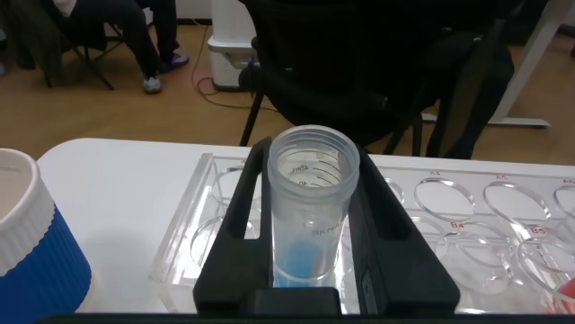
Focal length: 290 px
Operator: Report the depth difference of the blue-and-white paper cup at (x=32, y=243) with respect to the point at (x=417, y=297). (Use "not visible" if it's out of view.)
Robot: 0.06 m.
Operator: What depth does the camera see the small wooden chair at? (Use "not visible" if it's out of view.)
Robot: not visible
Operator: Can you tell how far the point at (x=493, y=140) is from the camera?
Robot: 1.46 m.
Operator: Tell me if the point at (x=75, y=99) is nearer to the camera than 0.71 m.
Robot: No.
